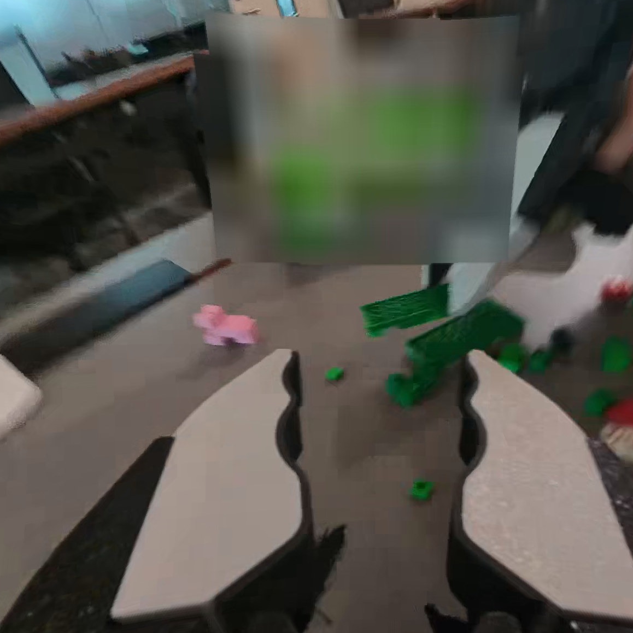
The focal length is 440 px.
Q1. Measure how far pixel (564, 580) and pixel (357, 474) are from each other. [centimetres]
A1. I'd say 15.1 centimetres.

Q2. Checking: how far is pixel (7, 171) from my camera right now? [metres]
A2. About 1.477 metres.

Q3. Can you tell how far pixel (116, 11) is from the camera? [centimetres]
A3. About 350.5 centimetres.

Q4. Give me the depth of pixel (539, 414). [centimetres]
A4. Depth: 9.0 centimetres.

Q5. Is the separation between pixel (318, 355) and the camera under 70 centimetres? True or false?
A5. true

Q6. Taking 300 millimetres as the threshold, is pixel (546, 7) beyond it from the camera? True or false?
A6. false

